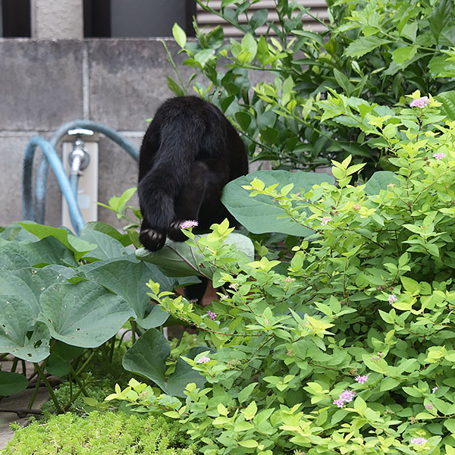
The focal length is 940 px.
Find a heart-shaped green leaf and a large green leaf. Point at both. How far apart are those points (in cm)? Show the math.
Heart-shaped green leaf: at (265, 205), depth ≈ 163.4 cm
Large green leaf: at (189, 256), depth ≈ 156.7 cm
Gap in the image plane ≈ 16.1 cm
Depth gap = 163.4 - 156.7 = 6.7 cm
Distance = sqrt(gap in the image plane^2 + depth gap^2) = sqrt(16.1^2 + 6.7^2) = 17.4 cm
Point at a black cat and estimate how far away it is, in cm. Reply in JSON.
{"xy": [186, 169], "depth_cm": 156.2}
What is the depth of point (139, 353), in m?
1.544
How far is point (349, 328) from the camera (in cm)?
149.0
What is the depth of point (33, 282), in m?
1.634
